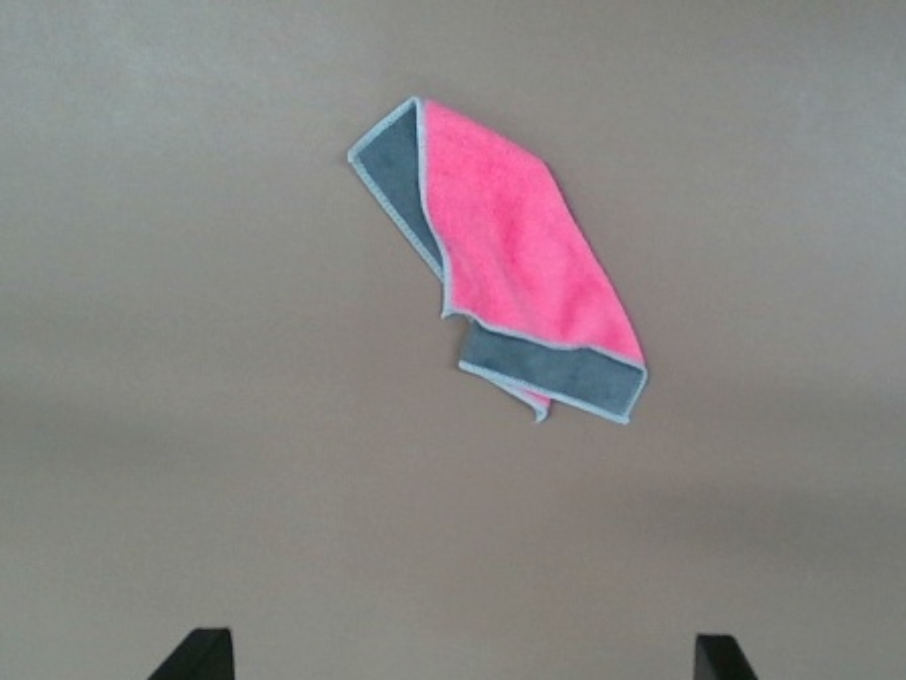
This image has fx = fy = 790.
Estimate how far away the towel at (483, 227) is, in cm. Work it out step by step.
True span ≈ 25.1 cm
Edges: (414, 98), (579, 407)
Apparent span = √((579 - 414)² + (407 - 98)²) = 350 px
Depth = focal length · true span / apparent span = 790 · 25.1 / 350 = 56.7 cm
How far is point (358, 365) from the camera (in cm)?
58.6
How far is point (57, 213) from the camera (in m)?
0.558
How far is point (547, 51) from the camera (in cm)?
53.9
